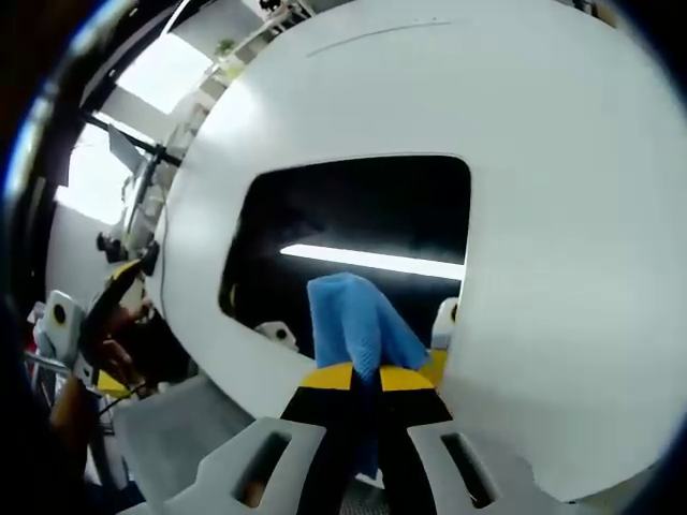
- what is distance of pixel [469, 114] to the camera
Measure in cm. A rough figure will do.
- About 14 centimetres.
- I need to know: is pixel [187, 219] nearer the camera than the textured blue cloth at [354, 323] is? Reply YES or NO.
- NO
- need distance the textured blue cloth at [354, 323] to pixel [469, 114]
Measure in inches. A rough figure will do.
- Around 7 inches, point to point.
